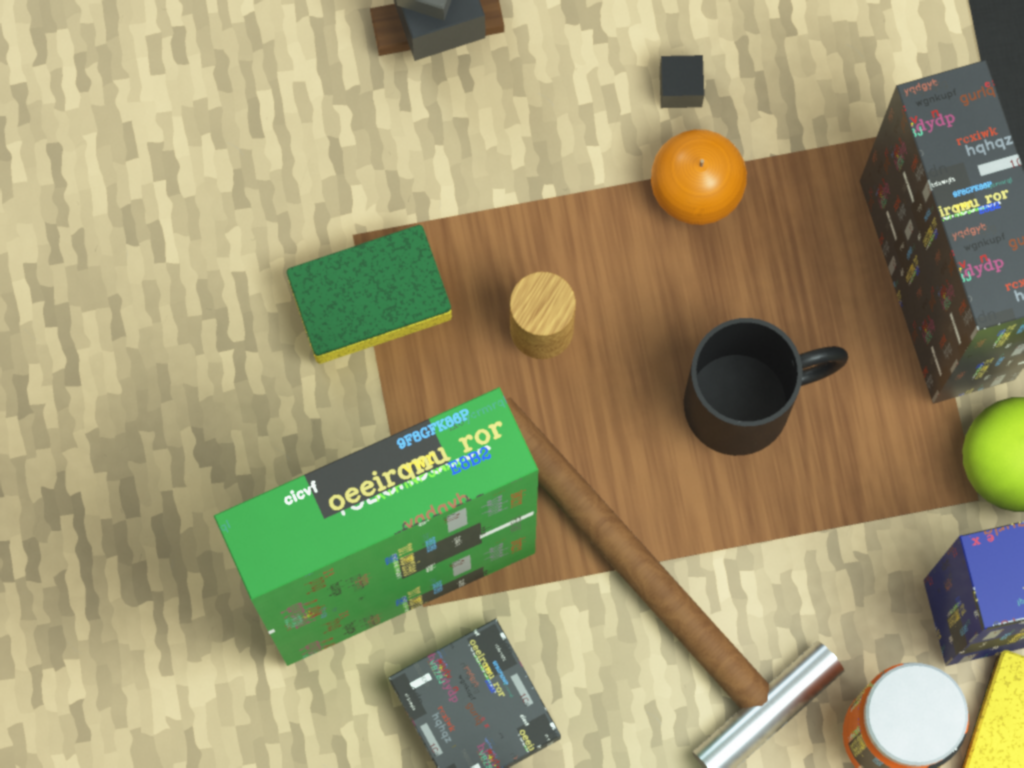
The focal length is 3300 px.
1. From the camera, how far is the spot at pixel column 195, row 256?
Approximately 2.23 m.
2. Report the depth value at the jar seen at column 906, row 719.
Approximately 2.04 m.
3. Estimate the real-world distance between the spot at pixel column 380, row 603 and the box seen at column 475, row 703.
Approximately 0.10 m.
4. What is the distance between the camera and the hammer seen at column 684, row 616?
Approximately 2.15 m.
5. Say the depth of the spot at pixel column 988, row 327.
Approximately 1.99 m.
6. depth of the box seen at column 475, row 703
Approximately 2.14 m.
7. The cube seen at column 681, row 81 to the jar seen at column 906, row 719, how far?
Approximately 0.47 m.
